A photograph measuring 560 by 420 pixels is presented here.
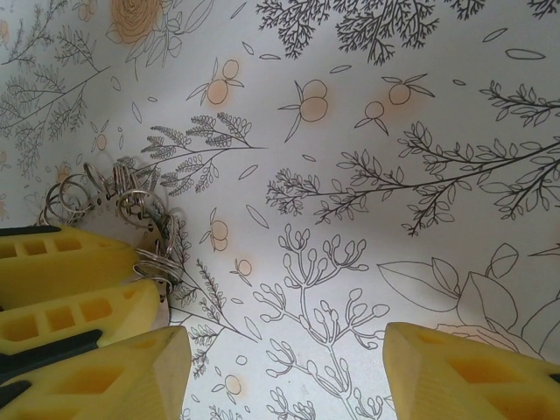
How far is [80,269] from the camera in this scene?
0.153 meters

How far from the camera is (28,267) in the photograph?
138 millimetres

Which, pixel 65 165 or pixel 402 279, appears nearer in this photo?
pixel 402 279

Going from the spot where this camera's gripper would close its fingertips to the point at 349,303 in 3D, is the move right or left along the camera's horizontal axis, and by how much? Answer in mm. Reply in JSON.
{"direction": "right", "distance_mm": 23}

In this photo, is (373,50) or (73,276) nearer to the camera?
(373,50)

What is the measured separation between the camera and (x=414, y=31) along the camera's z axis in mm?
105

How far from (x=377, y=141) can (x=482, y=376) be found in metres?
0.072

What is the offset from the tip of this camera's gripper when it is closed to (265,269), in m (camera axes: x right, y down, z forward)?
(-0.008, -0.011, 0.047)

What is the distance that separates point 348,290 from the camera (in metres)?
0.122

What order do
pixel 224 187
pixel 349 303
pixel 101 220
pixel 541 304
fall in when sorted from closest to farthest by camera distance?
pixel 541 304 < pixel 349 303 < pixel 224 187 < pixel 101 220

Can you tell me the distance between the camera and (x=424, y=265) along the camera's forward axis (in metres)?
0.108

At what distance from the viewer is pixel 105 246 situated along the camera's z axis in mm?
161

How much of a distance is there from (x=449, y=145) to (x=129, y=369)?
4.01 inches

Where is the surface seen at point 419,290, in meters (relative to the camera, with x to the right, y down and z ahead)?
(0.044, 0.026, 0.109)

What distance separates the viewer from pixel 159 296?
0.168 meters

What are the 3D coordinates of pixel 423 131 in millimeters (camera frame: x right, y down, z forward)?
(44, -24, 106)

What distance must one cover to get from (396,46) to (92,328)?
0.142m

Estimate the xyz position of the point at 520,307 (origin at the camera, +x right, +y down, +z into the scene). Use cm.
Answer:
(6.7, 2.8, 9.5)

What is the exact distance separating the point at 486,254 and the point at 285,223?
2.68 inches

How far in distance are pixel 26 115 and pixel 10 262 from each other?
15.6 centimetres

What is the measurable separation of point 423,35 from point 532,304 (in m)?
0.084

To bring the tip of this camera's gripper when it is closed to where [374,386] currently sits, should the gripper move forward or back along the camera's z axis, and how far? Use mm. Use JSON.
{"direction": "forward", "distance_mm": 25}

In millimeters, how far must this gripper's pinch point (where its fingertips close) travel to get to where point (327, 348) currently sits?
41

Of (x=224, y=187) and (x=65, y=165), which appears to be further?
(x=65, y=165)

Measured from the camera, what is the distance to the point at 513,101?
0.093m

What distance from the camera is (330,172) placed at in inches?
4.83

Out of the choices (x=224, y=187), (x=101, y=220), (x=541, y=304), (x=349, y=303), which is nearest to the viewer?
(x=541, y=304)
